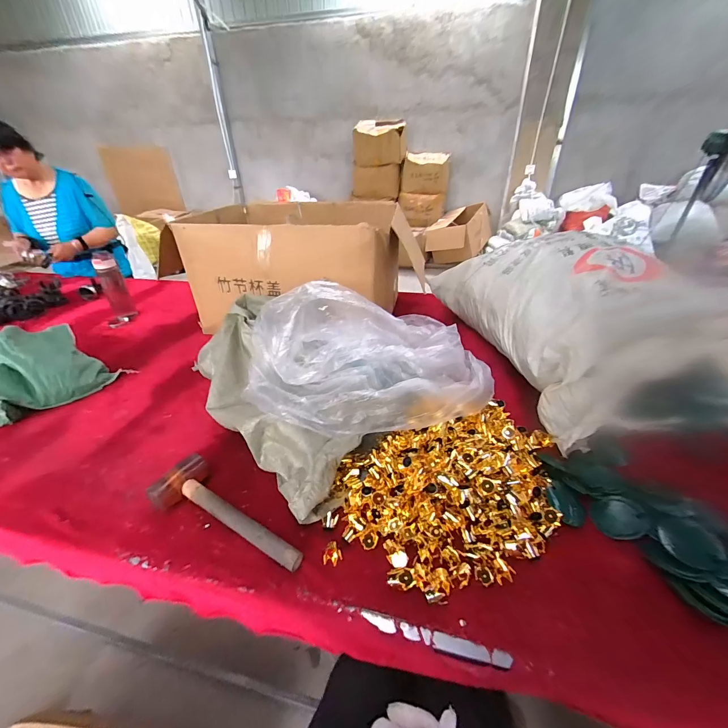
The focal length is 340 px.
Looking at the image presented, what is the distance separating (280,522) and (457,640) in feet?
1.037

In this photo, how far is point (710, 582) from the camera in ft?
1.569

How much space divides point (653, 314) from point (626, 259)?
1.167ft

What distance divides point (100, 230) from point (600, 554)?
2417 millimetres

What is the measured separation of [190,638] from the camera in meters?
0.892

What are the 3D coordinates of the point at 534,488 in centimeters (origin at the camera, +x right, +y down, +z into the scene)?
(29.7, 21.7, 59.0)

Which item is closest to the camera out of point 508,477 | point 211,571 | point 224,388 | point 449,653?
point 449,653

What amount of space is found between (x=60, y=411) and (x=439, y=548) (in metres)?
0.977

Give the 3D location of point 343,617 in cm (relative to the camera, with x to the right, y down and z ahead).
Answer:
(-2.8, 35.1, 46.7)

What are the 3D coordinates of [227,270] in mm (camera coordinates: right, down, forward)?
(-425, -293, 1054)

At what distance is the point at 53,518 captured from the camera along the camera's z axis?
0.581 meters

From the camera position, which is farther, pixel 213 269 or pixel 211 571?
pixel 213 269

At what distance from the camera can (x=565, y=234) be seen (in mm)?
977

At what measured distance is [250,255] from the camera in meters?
1.015

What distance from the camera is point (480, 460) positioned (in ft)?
2.055

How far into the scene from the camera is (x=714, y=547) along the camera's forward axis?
0.527 m

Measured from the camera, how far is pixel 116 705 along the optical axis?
2.964 ft

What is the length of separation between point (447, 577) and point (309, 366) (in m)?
0.460

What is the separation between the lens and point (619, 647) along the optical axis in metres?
0.453

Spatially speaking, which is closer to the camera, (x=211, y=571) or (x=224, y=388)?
(x=211, y=571)

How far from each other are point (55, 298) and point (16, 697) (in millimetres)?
1398

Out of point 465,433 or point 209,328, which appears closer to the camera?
point 465,433

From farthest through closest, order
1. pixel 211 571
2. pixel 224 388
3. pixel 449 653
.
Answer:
1. pixel 224 388
2. pixel 211 571
3. pixel 449 653
